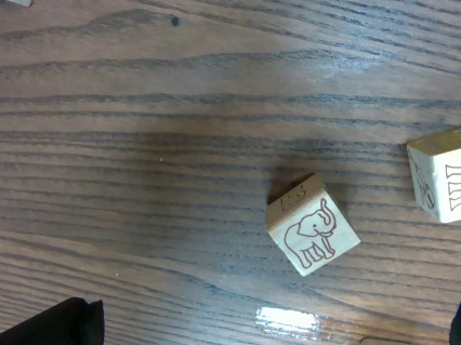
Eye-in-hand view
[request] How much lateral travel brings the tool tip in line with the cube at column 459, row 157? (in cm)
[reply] Right 7.9 cm.
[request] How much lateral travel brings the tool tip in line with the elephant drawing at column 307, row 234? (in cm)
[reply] Right 1.9 cm.
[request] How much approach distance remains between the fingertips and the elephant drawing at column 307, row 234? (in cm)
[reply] 5.6 cm.
